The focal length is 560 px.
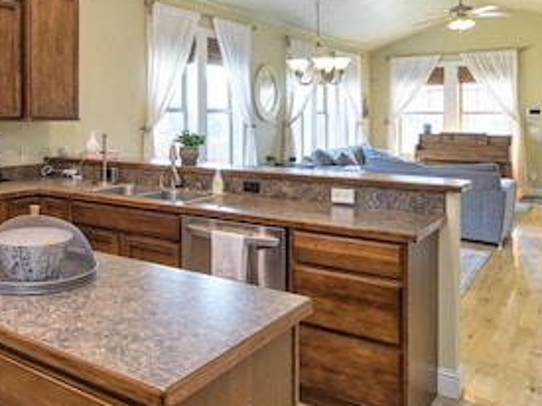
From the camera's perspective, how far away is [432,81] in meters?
11.6

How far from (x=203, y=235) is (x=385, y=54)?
957cm

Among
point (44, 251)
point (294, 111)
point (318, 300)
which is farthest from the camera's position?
point (294, 111)

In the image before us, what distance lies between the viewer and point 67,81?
13.7 feet

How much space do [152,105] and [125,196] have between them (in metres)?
2.40

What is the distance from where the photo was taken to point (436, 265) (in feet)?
10.3

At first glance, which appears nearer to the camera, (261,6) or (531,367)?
(531,367)

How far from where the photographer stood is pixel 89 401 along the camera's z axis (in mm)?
1162

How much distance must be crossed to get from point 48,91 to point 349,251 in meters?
2.58

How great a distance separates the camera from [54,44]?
3984mm

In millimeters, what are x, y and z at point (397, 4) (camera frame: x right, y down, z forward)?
(1824, -3015, 8927)

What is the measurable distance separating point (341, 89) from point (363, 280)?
8.36 meters

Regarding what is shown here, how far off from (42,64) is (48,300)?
9.69ft

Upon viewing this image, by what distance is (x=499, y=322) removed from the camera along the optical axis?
4516mm

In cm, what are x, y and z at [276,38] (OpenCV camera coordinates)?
(6, -240, 824)

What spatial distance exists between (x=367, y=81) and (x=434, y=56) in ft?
4.12

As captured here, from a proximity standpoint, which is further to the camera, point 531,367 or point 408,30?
point 408,30

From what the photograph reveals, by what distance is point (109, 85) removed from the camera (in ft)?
16.8

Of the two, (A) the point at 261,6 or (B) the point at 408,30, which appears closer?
(A) the point at 261,6

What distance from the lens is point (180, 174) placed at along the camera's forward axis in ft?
12.8

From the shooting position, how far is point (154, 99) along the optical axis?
5.67 m

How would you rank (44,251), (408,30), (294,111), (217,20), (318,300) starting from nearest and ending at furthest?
1. (44,251)
2. (318,300)
3. (217,20)
4. (294,111)
5. (408,30)

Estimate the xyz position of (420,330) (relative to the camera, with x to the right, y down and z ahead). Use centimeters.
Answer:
(63, 55, 291)
